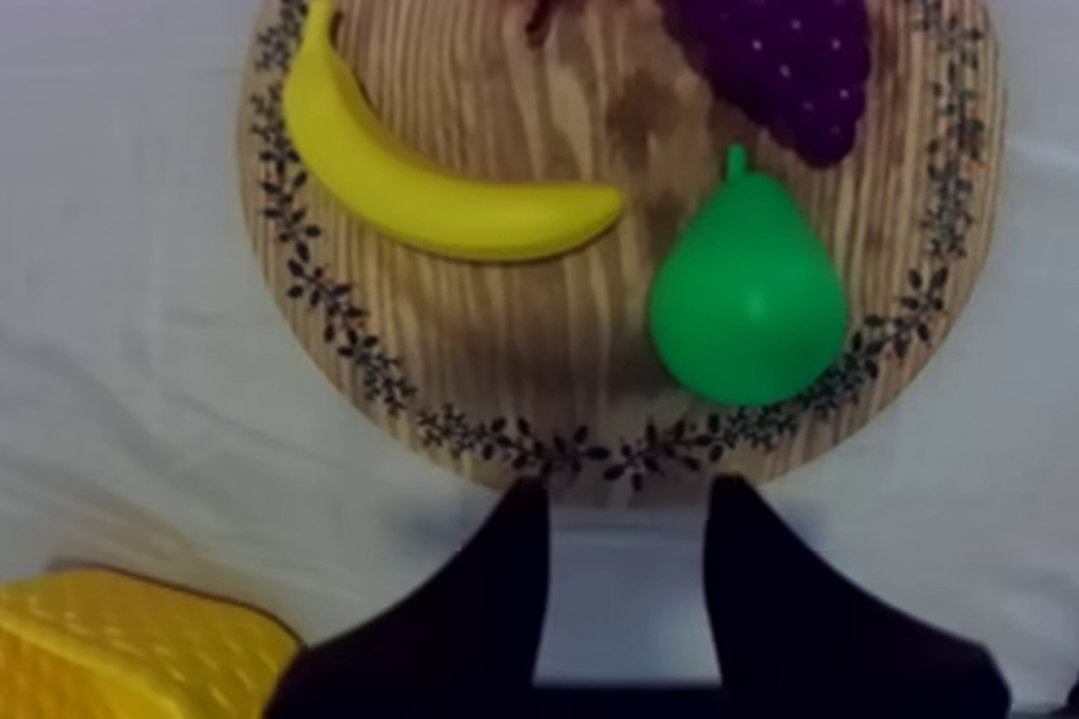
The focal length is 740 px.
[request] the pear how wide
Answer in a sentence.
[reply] Width-wise, the pear comes in at 7.2 centimeters.
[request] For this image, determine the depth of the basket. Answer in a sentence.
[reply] From where the picture was taken, the basket is about 27.0 centimeters away.
